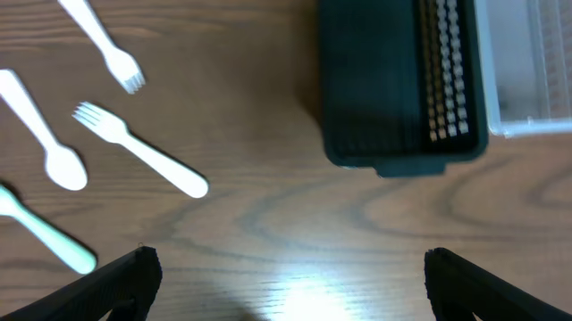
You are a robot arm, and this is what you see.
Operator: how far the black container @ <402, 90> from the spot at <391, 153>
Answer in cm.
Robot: 6.9 centimeters
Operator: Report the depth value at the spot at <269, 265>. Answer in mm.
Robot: 302 millimeters
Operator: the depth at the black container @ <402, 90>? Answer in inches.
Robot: 12.2 inches
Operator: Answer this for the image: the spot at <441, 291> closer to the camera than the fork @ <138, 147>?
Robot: yep
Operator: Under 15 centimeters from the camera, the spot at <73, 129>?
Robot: nope
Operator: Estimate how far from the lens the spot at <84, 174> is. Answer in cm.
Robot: 30.8 centimeters
